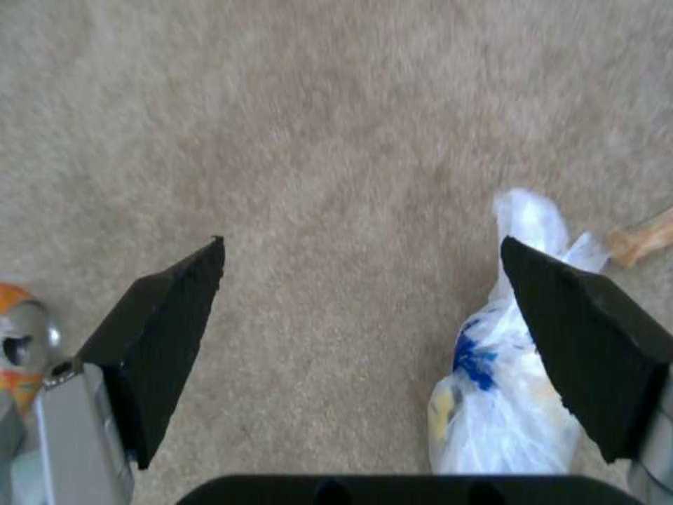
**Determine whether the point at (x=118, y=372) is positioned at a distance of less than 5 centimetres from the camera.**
No

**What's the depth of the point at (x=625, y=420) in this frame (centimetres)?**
7.7 centimetres

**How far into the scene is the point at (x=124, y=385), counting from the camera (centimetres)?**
7.5 centimetres

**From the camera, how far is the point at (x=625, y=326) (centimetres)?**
7.8 centimetres

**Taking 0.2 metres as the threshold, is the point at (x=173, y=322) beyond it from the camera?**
No

